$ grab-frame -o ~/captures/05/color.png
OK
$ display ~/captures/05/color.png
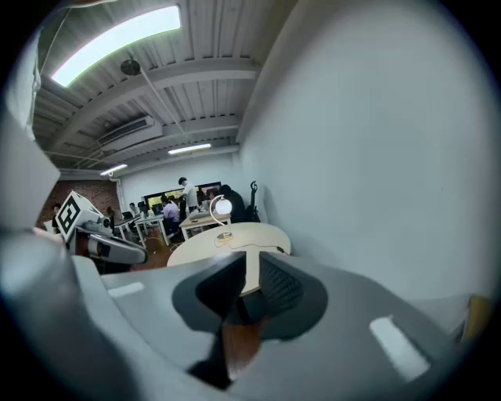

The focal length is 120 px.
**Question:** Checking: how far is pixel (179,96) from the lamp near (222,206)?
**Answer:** ~2.22 meters.

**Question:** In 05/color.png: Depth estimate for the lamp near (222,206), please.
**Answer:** ~0.95 meters.

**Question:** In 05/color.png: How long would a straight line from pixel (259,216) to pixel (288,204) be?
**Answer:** ~1.53 meters.

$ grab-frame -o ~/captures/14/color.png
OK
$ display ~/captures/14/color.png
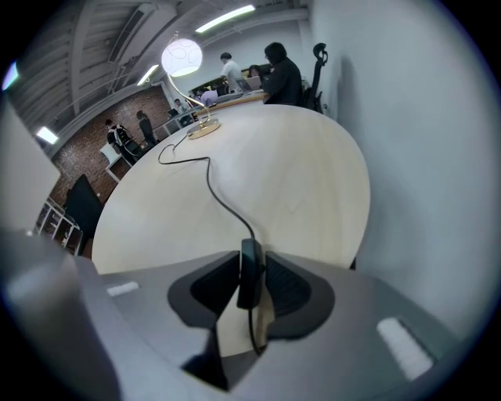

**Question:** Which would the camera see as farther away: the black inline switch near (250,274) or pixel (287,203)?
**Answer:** Pixel (287,203).

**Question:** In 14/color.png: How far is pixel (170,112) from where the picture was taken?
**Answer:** ~2.64 meters.

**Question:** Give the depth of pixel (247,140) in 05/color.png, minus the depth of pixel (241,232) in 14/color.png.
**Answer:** 2.46 meters.

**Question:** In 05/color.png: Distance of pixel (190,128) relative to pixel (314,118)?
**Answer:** ~2.74 meters.

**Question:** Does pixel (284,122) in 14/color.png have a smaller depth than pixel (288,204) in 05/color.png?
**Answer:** Yes.

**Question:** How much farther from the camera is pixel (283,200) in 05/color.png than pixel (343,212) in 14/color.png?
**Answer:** 1.37 meters.

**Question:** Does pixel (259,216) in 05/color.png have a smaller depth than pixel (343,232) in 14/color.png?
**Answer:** No.

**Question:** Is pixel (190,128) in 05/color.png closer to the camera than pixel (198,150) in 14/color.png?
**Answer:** No.

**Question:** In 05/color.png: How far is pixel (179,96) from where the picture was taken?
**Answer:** ~1.52 meters.

